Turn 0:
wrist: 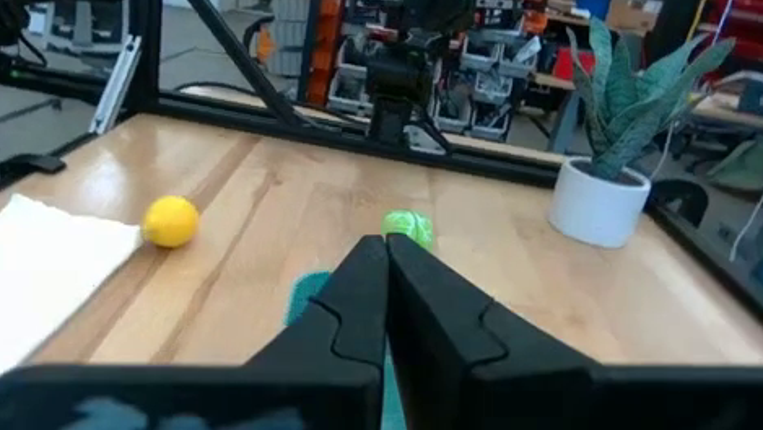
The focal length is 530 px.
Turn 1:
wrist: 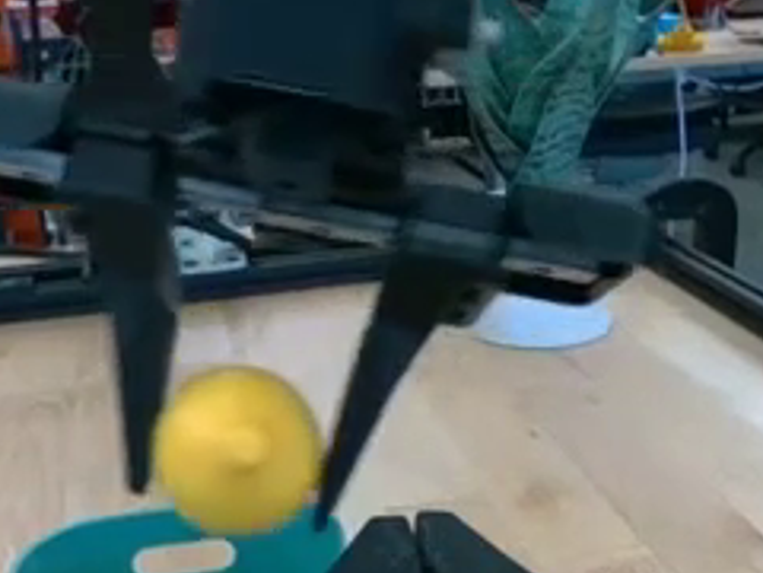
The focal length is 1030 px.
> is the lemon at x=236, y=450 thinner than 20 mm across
No.
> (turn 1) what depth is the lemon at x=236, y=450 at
Somewhere near 247 mm.
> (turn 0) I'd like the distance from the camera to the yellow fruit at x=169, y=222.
That's 401 mm.
